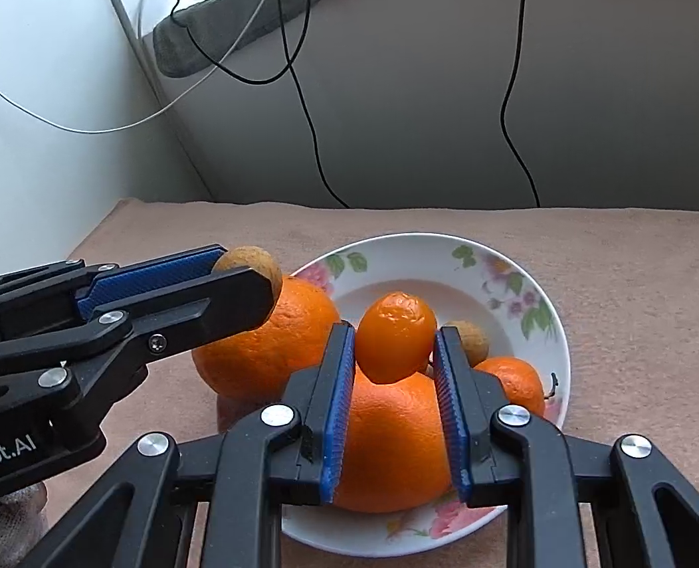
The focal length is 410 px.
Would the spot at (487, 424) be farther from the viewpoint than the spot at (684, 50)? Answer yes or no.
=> No
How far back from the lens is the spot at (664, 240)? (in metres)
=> 0.206 metres
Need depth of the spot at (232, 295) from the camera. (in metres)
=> 0.113 metres
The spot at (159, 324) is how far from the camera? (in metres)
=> 0.096 metres
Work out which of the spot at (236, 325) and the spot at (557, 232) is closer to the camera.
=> The spot at (236, 325)
